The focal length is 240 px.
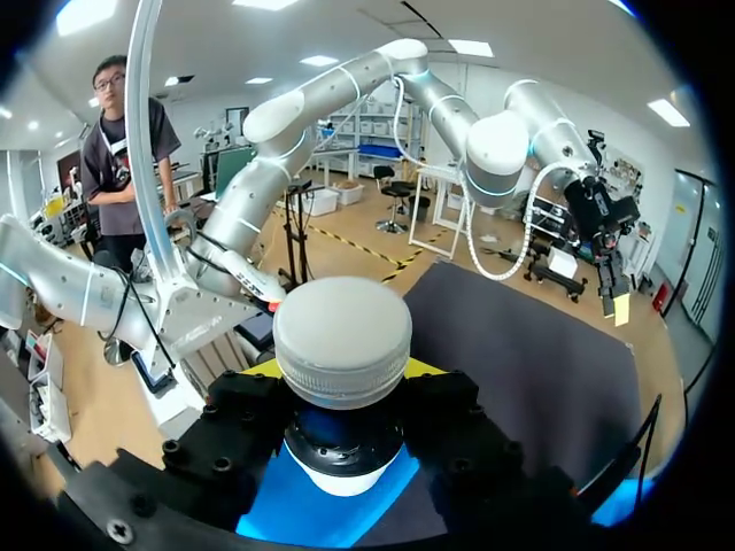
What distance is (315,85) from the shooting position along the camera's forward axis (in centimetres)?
40.2

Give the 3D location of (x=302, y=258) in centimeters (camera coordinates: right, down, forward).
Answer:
(-30.1, -5.6, 141.2)

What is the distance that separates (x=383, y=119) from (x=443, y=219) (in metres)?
2.52

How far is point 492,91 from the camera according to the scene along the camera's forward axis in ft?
9.02

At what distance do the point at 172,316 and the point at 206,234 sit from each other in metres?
0.18

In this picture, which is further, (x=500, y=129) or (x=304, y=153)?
(x=304, y=153)

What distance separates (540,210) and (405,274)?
244.7cm

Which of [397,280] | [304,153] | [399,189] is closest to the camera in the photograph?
[304,153]

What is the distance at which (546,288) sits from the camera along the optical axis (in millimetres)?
1801

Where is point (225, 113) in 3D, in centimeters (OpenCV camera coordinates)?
(-313.9, -381.5, 444.7)

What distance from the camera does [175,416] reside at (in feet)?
1.74

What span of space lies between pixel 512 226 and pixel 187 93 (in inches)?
278.20

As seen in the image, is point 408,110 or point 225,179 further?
point 408,110

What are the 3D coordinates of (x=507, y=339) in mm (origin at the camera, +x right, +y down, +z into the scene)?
(288, 133, 377)

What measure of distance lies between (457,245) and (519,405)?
2.31m

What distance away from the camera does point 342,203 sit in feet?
10.09

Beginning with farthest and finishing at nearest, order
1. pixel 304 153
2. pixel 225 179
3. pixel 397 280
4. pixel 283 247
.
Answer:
pixel 283 247
pixel 397 280
pixel 225 179
pixel 304 153

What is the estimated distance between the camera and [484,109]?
3.00 meters

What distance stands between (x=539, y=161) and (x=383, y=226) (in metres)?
2.29

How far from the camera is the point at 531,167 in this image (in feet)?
9.34

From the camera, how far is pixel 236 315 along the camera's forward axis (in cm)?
46.0

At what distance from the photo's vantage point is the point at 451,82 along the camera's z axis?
308.6cm

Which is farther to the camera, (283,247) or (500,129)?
(283,247)
